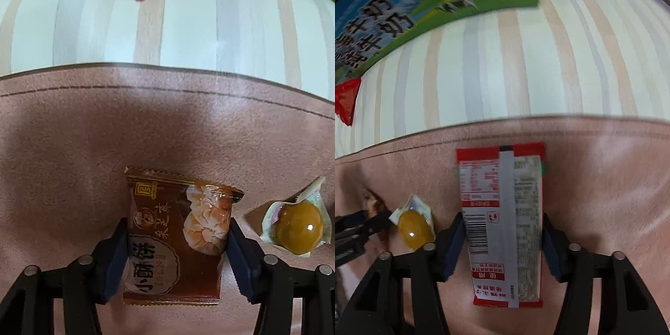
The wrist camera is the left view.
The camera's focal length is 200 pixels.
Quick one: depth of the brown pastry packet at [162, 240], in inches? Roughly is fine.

approx. 4 in

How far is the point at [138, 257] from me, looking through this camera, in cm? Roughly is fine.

approx. 10 cm

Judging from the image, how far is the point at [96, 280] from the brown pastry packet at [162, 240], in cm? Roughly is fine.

approx. 4 cm

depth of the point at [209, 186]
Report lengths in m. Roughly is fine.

approx. 0.10 m

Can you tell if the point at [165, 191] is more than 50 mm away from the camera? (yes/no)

yes

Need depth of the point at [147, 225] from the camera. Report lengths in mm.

approx. 95 mm

